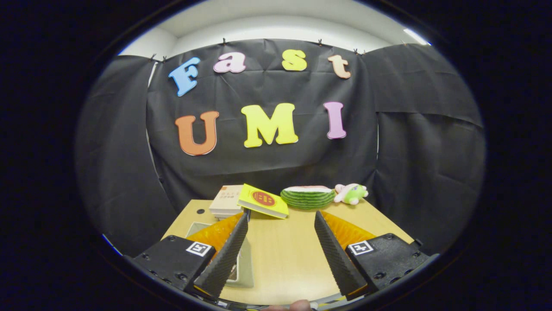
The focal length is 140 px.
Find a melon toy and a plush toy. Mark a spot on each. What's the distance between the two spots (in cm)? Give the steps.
Melon toy: pixel (303, 197), depth ≈ 68.7 cm
Plush toy: pixel (353, 191), depth ≈ 66.8 cm
Gap across the image ≈ 27.4 cm
Depth gap = 68.7 − 66.8 = 1.9 cm
Straight-line distance = √(gap across the image² + depth gap²) = √(27.4² + 1.9²) = 27.5 cm
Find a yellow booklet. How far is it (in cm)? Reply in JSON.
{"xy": [255, 199], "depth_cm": 66.5}
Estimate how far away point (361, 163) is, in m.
1.019
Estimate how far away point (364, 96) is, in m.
0.869
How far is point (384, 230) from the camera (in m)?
0.426
